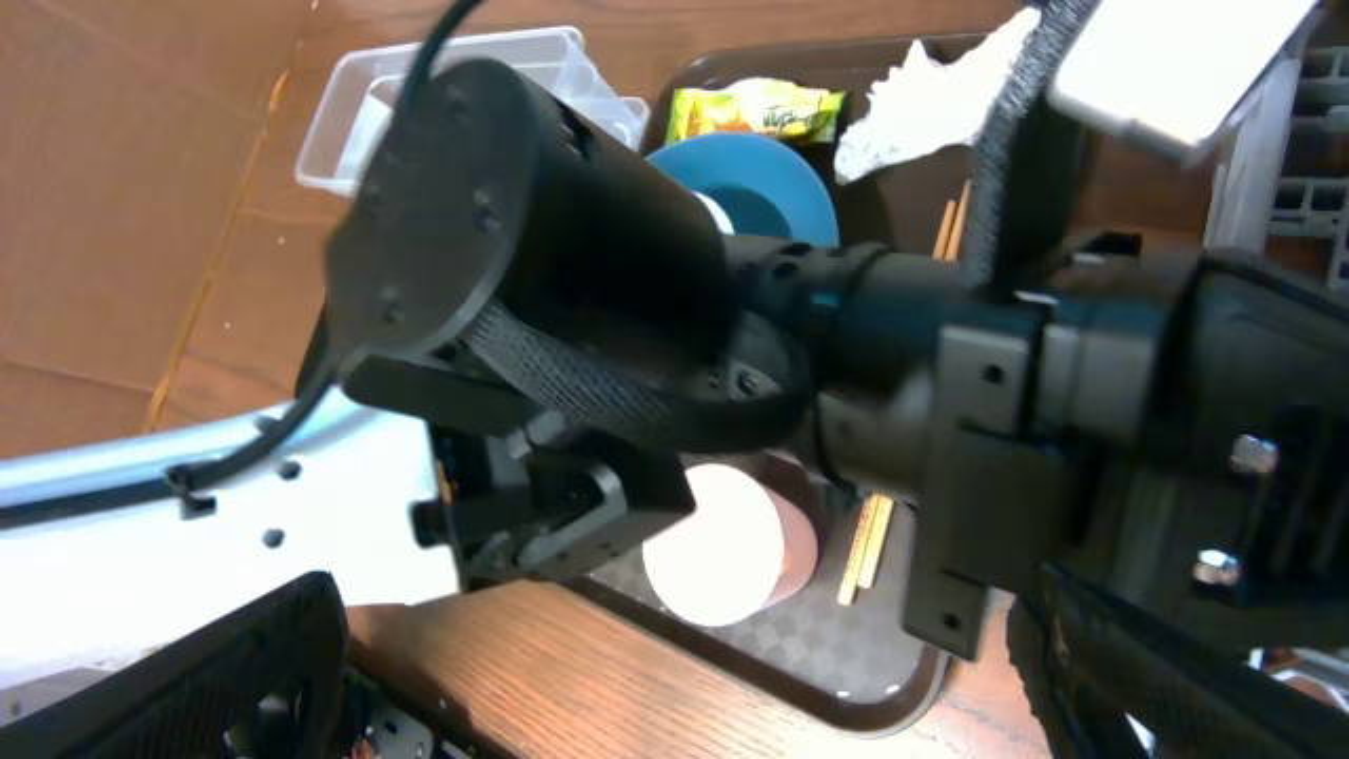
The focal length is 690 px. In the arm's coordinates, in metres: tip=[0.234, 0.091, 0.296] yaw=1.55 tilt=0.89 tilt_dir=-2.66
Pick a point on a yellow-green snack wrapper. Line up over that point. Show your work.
Yellow-green snack wrapper: pixel (766, 106)
Where the gripper would land: (981, 609)
Offset right in the picture: about -0.093 m
Offset up in the picture: about 0.331 m
Picture right, in the arm's axes = (cos(yaw), sin(yaw)) = (cos(1.55), sin(1.55)) = (0.021, 1.000)
Picture up, in the arm's axes = (-sin(yaw), cos(yaw)) = (-1.000, 0.021)
Move = offset right * picture right + offset up * picture up = -0.093 * (0.021, 1.000) + 0.331 * (-1.000, 0.021) = (-0.333, -0.086) m
Target = tip + move = (0.234, 0.091) + (-0.333, -0.086) = (-0.099, 0.005) m
Distance to move = sqrt((-0.333)^2 + (-0.086)^2) = 0.344 m
Lined up before moving (within 0.02 m)? 0.344 >= 0.02, so no
